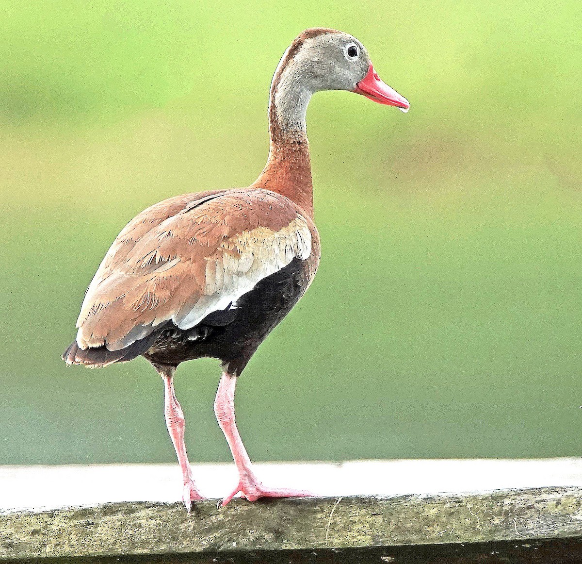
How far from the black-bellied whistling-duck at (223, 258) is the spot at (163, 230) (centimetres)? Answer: ~5.8 cm
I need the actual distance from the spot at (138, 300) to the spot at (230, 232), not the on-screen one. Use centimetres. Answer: I'd say 9.8 cm.
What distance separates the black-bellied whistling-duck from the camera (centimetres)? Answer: Estimated at 91.5 cm.
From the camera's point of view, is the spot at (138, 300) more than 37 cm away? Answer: yes
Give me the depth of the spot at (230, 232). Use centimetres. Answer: 92.9 cm or so.
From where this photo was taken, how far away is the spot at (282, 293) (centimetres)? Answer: Roughly 95.7 cm.
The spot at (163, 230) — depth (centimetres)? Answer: It's roughly 93.4 cm from the lens.
